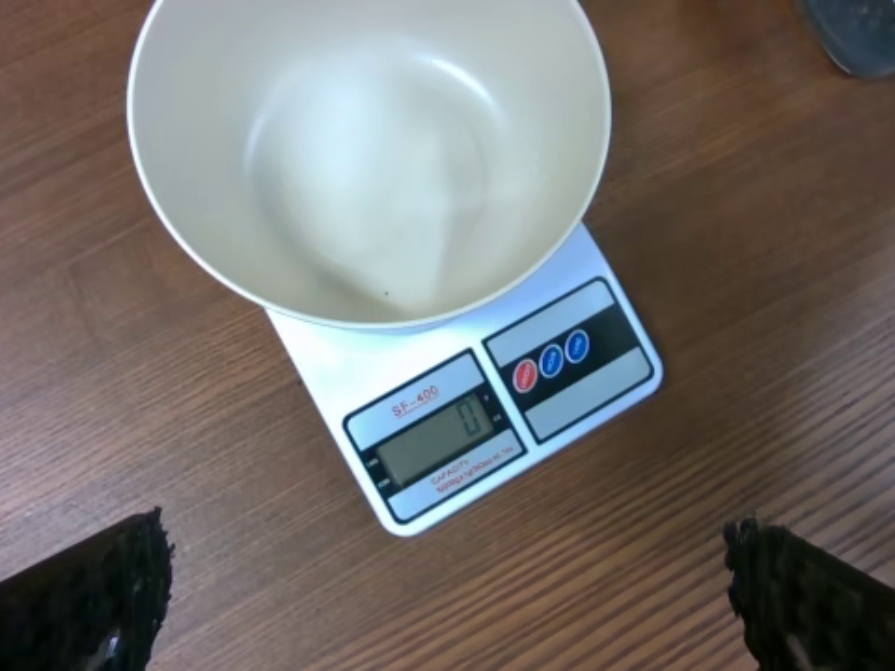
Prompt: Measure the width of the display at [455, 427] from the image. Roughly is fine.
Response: 20 mm

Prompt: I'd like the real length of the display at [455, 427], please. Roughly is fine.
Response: 51 mm

